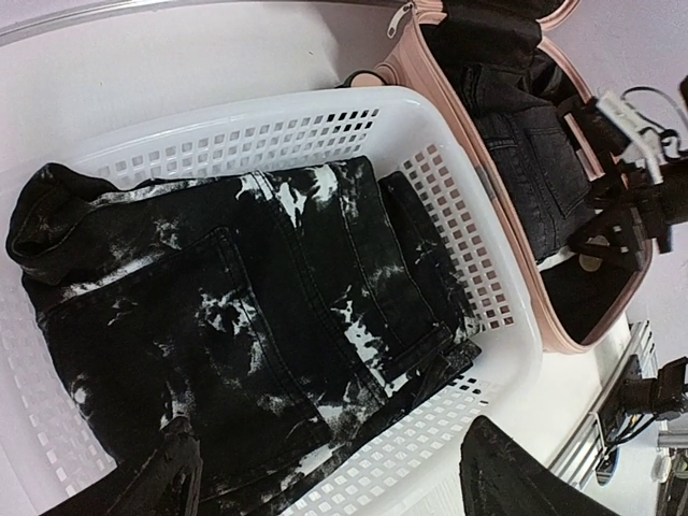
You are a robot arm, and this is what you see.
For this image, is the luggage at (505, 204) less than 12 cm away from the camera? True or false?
False.
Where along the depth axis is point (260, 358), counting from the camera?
As far as I can tell, point (260, 358) is 22 cm from the camera.
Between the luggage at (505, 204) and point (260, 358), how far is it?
Point (260, 358) and the luggage at (505, 204) are 22 cm apart.
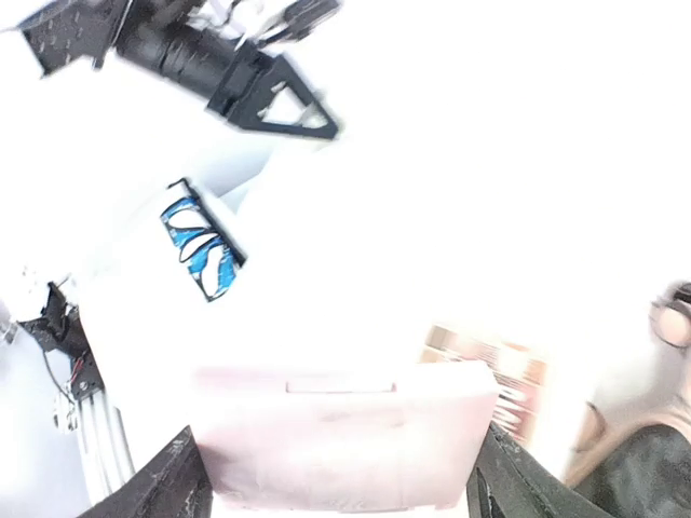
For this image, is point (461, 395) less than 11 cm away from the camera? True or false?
True.
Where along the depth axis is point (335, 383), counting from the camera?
As far as I can tell, point (335, 383) is 7 cm from the camera.
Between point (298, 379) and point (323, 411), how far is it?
Point (323, 411) and point (298, 379) are 1 cm apart.
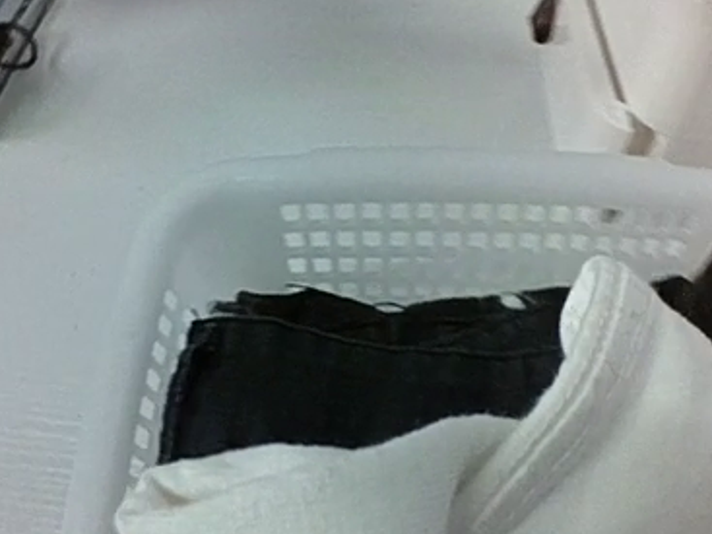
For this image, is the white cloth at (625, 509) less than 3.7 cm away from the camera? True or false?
False.
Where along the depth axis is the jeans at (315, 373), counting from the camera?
As far as I can tell, the jeans at (315, 373) are 21 cm from the camera.
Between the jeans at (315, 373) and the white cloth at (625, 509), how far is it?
The white cloth at (625, 509) and the jeans at (315, 373) are 13 cm apart.
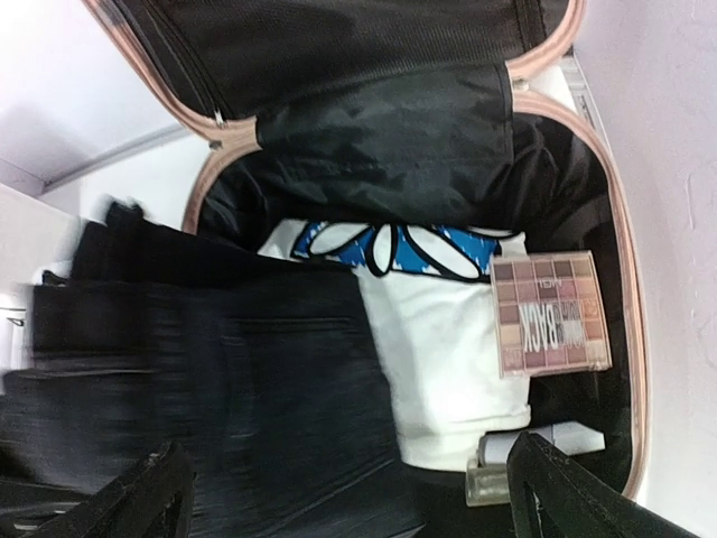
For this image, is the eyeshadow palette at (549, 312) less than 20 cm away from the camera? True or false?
False.
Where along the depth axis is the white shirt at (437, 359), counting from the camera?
As far as I can tell, the white shirt at (437, 359) is 33 cm from the camera.
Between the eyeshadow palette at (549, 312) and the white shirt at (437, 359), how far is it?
The white shirt at (437, 359) and the eyeshadow palette at (549, 312) are 11 cm apart.
